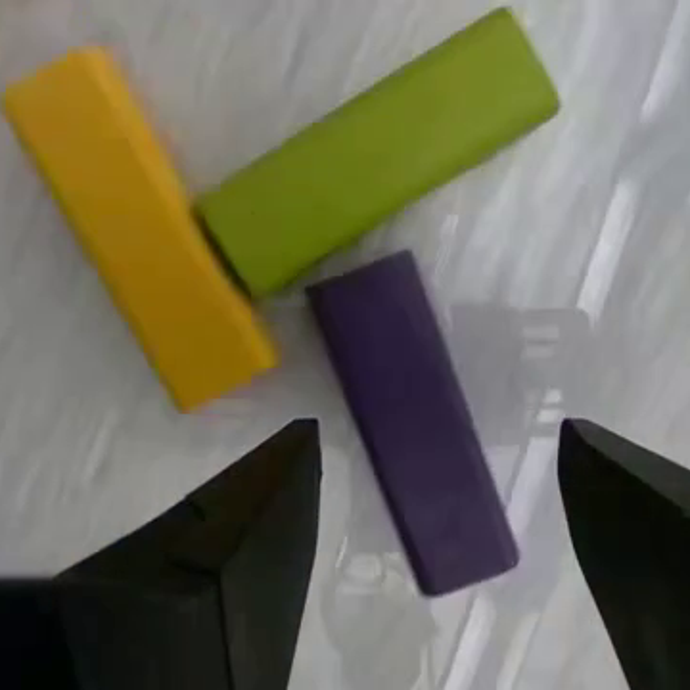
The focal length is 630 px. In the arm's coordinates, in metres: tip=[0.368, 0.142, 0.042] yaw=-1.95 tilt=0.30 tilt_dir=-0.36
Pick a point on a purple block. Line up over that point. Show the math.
Purple block: pixel (413, 422)
Going straight down, the gripper lands at: (421, 426)
Offset right in the picture ≈ -0.002 m
Offset up in the picture ≈ 0.000 m
Picture right, in the arm's axes = (cos(yaw), sin(yaw)) = (cos(-1.95), sin(-1.95)) = (-0.370, -0.929)
Picture up, in the arm's axes = (-sin(yaw), cos(yaw)) = (0.929, -0.370)
Move = offset right * picture right + offset up * picture up = -0.002 * (-0.370, -0.929) + 0.000 * (0.929, -0.370) = (0.001, 0.002) m
Target = tip + move = (0.368, 0.142) + (0.001, 0.002) = (0.369, 0.144) m
Length of the move = sqrt(0.001^2 + 0.002^2) = 0.002 m
Lined up to begin with (within 0.02 m)? 0.002 < 0.02, so yes
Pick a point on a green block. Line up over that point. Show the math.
Green block: pixel (374, 142)
Going straight down, the gripper lands at: (421, 426)
Offset right in the picture ≈ -0.010 m
Offset up in the picture ≈ 0.058 m
Picture right, in the arm's axes = (cos(yaw), sin(yaw)) = (cos(-1.95), sin(-1.95)) = (-0.370, -0.929)
Picture up, in the arm's axes = (-sin(yaw), cos(yaw)) = (0.929, -0.370)
Move = offset right * picture right + offset up * picture up = -0.010 * (-0.370, -0.929) + 0.058 * (0.929, -0.370) = (0.058, -0.012) m
Target = tip + move = (0.368, 0.142) + (0.058, -0.012) = (0.426, 0.130) m
Length of the move = sqrt(0.058^2 + (-0.012)^2) = 0.059 m
Lined up to begin with (within 0.02 m)? 0.059 >= 0.02, so no
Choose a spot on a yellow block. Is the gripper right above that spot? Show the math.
Yellow block: pixel (135, 219)
Going straight down, the gripper lands at: (421, 426)
Offset right in the picture ≈ -0.060 m
Offset up in the picture ≈ 0.043 m
Picture right, in the arm's axes = (cos(yaw), sin(yaw)) = (cos(-1.95), sin(-1.95)) = (-0.370, -0.929)
Picture up, in the arm's axes = (-sin(yaw), cos(yaw)) = (0.929, -0.370)
Move = offset right * picture right + offset up * picture up = -0.060 * (-0.370, -0.929) + 0.043 * (0.929, -0.370) = (0.062, 0.040) m
Target = tip + move = (0.368, 0.142) + (0.062, 0.040) = (0.430, 0.182) m
Length of the move = sqrt(0.062^2 + 0.040^2) = 0.074 m
Lined up (within 0.02 m)? 0.074 >= 0.02, so no
